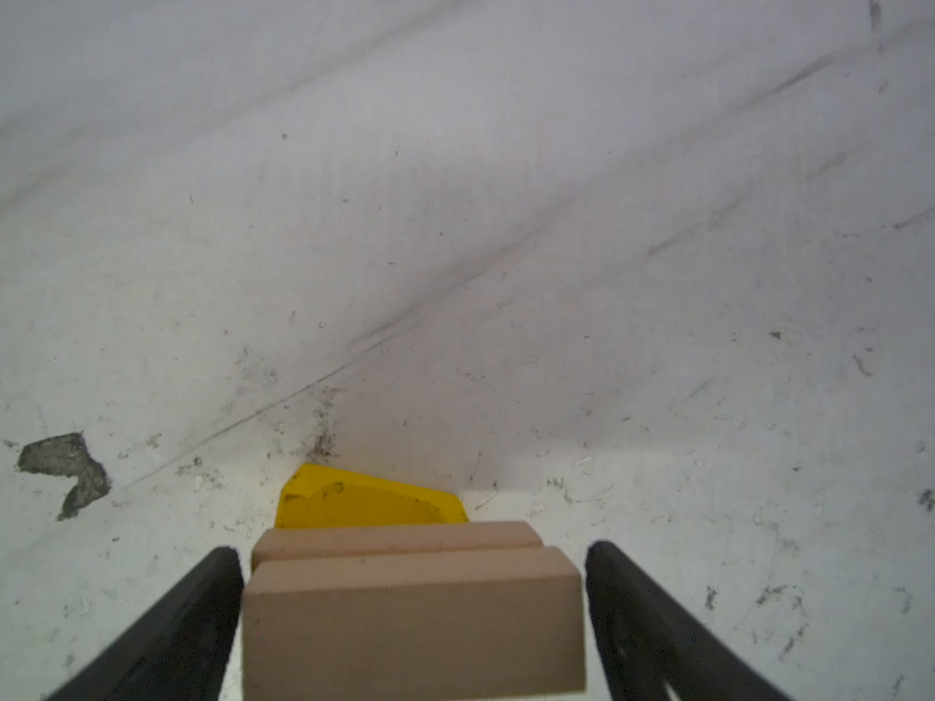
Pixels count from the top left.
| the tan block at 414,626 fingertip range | 2.1 centimetres |
